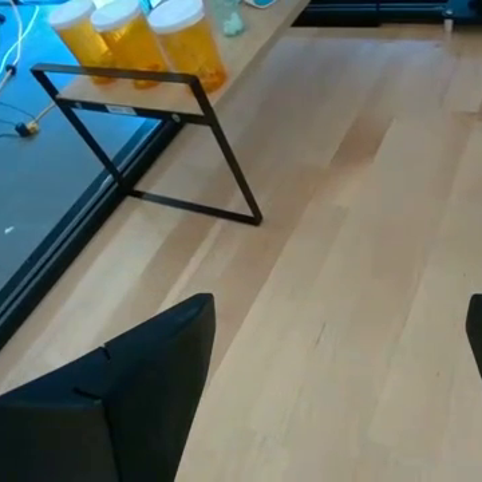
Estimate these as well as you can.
- distance, fingertips to the orange bottles @ (x=135, y=38): 14.4 in
